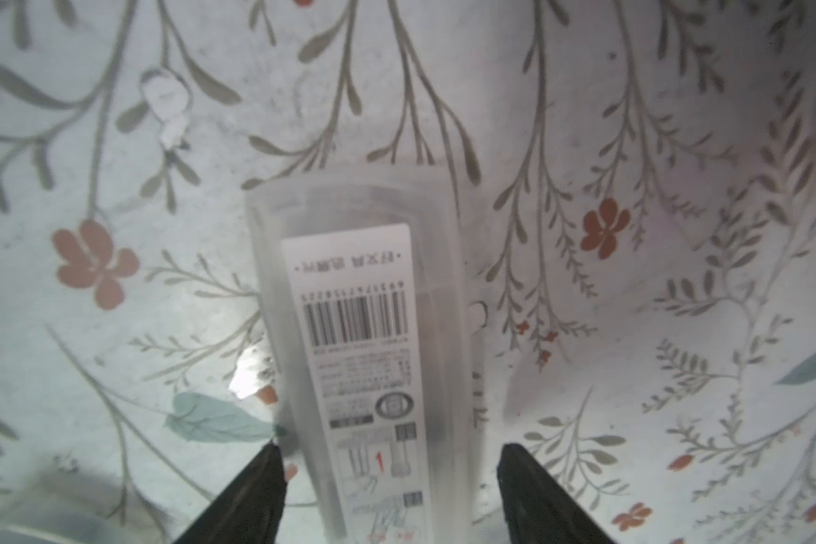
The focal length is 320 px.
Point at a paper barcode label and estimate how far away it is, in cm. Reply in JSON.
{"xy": [351, 268], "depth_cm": 7.9}
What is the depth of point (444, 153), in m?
0.075
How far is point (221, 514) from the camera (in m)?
0.069
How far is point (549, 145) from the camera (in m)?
0.077
